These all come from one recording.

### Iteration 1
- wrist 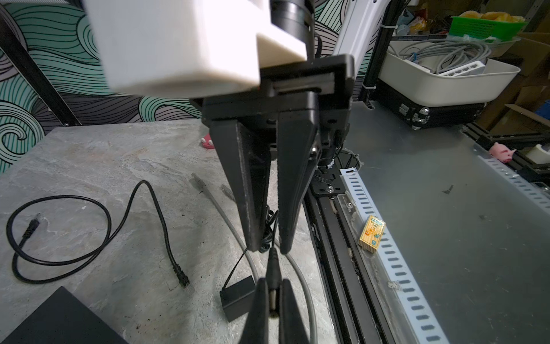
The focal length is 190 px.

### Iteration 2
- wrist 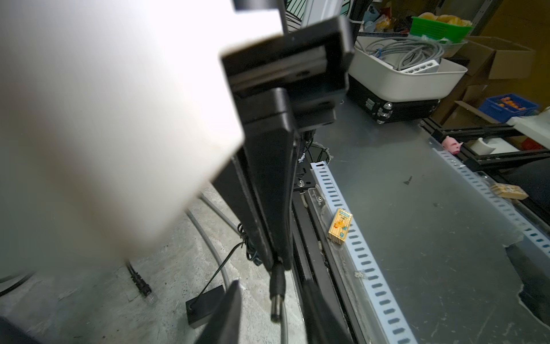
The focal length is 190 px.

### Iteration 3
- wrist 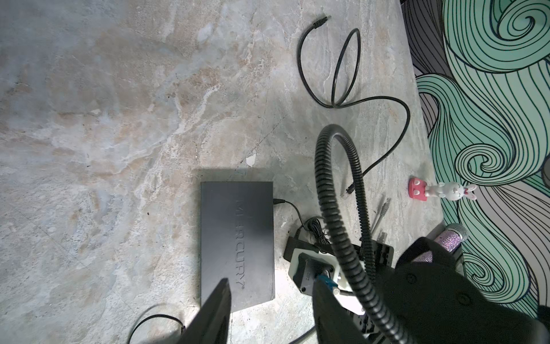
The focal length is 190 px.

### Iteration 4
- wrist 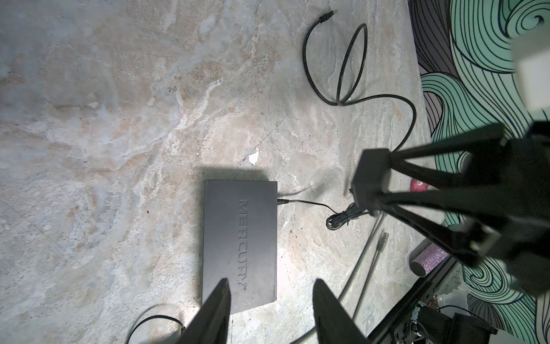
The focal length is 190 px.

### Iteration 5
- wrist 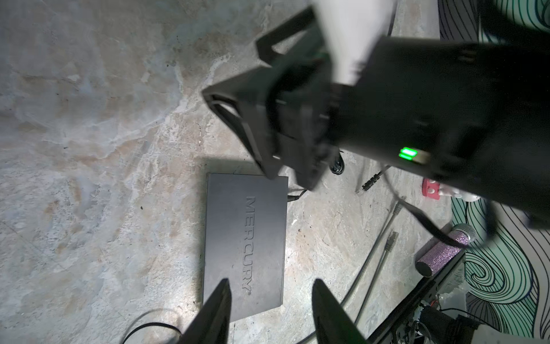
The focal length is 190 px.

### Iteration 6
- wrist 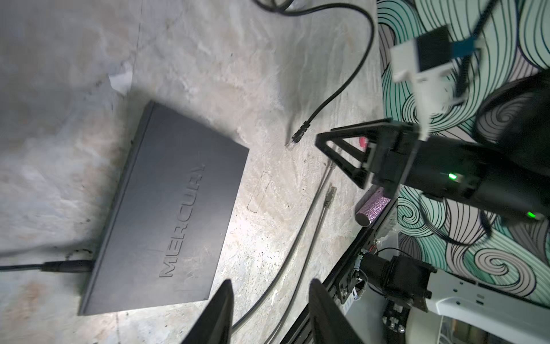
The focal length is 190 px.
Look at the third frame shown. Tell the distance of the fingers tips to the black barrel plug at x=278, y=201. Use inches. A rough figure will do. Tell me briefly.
Looks like 9 inches.

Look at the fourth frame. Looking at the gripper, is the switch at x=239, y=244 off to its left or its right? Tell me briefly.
Confirmed: left.

